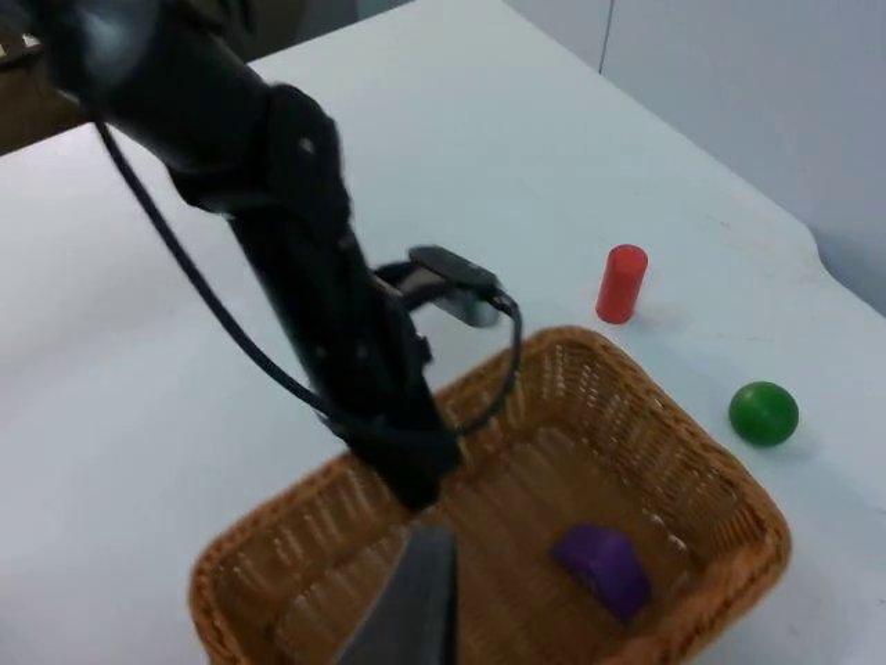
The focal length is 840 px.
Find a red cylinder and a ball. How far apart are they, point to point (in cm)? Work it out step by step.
Red cylinder: pixel (626, 263), depth ≈ 63.1 cm
Ball: pixel (764, 414), depth ≈ 57.7 cm
Gap across the image ≈ 13.6 cm
Depth gap = 63.1 − 57.7 = 5.4 cm
Straight-line distance = √(gap across the image² + depth gap²) = √(13.6² + 5.4²) = 14.6 cm
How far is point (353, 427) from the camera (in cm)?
42.2
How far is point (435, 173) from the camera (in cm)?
78.0
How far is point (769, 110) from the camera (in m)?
0.725
